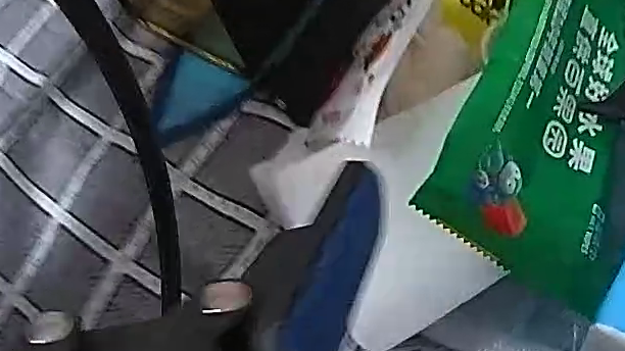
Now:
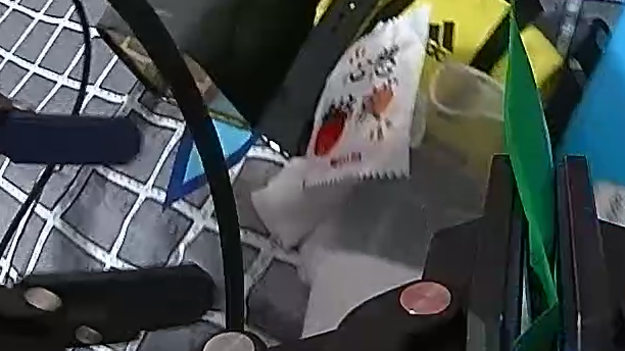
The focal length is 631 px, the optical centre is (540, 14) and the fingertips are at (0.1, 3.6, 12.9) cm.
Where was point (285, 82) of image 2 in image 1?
[298, 27]
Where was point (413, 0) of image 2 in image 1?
out of view
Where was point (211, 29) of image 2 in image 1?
out of view
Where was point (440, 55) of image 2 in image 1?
[487, 29]
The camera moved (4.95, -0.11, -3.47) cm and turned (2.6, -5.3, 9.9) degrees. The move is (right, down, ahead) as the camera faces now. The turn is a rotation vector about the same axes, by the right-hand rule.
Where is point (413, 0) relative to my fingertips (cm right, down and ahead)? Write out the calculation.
Match in image 1: out of view, so can't triangulate
Depth by eye ≈ 26.7 cm
Right of the camera = (x - centre x) × depth / focal length = (413 - 540) × 26.7 / 631 = -5.4 cm
Down from the camera = (y - centre y) × depth / focal length = (0 - 14) × 26.7 / 631 = -0.6 cm
From the fingertips = (right, down, depth) - fingertips = (-5.4, -0.6, 26.7) - (0.1, 3.6, 12.9) = (-5.5, -4.2, 13.8) cm
Would closing now pinch that exact spot? no
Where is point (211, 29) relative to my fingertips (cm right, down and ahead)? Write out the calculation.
Match in image 1: out of view, so can't triangulate
Depth by eye ≈ 23.7 cm
Right of the camera ≈ -13.7 cm
Down from the camera ≈ 0.6 cm
From the fingertips = (right, down, depth) - fingertips = (-13.7, 0.6, 23.7) - (0.1, 3.6, 12.9) = (-13.8, -3.0, 10.8) cm
Would closing now pinch that exact spot? no
